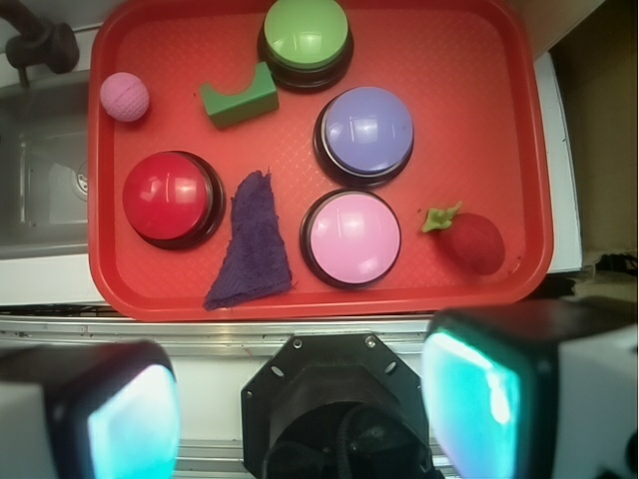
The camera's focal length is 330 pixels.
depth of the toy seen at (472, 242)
Measured from the camera, the toy seen at (472, 242) is 26 centimeters away.
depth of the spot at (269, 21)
Measured from the camera, the spot at (269, 21) is 27 centimeters away.
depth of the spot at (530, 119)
Measured from the camera, the spot at (530, 119) is 28 centimeters away.
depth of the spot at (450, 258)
Measured from the camera, the spot at (450, 258) is 28 centimeters away.
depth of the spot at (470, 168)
Measured from the camera, the spot at (470, 168) is 29 centimeters away.
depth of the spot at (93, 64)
Measured from the camera, the spot at (93, 64) is 29 centimeters away.
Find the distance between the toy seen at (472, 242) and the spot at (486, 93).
In the real scene, the toy seen at (472, 242) and the spot at (486, 93) are separated by 15 centimeters, point to point.
